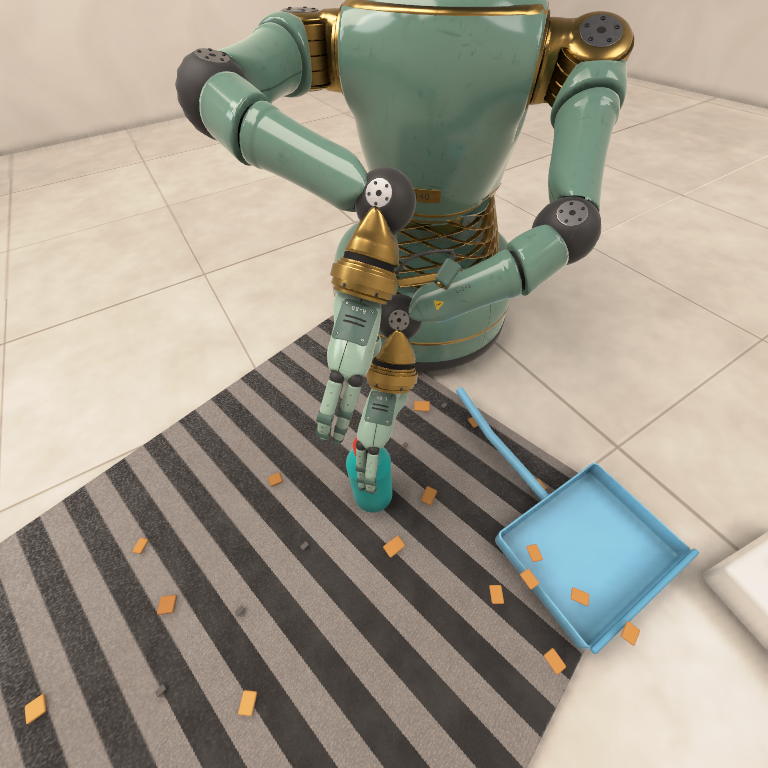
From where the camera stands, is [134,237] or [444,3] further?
[134,237]

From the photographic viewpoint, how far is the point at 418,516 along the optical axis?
0.608 metres

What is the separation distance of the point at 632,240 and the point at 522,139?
83.2 cm

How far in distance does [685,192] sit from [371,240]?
1.512m

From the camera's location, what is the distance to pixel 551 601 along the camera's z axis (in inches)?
19.59

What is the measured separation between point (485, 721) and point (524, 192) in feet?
4.727

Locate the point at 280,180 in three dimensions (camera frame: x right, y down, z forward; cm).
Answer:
(-40.5, -79.6, 144.3)

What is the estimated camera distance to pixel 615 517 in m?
0.593

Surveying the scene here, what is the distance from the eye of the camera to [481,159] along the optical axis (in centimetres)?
52.5

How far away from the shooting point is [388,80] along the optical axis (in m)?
0.456

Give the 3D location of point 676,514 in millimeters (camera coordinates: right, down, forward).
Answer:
(480, 214, 605)

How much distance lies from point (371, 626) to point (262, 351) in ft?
1.996

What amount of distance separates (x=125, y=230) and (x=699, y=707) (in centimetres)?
175.1

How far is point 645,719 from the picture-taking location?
17.89 inches

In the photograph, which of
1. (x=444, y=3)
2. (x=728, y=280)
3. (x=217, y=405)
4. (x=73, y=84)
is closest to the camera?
(x=444, y=3)

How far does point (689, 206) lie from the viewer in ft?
3.972

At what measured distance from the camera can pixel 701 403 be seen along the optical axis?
0.736 metres

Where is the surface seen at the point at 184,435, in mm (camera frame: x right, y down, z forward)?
(-390, 101, 721)

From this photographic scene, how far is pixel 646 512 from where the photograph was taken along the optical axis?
1.871ft

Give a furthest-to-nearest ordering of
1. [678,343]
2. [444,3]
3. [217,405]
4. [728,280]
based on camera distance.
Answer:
[728,280] → [678,343] → [217,405] → [444,3]

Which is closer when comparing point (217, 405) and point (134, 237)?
point (217, 405)

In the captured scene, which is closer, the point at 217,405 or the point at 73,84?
the point at 217,405

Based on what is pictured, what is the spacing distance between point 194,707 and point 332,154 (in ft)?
2.160
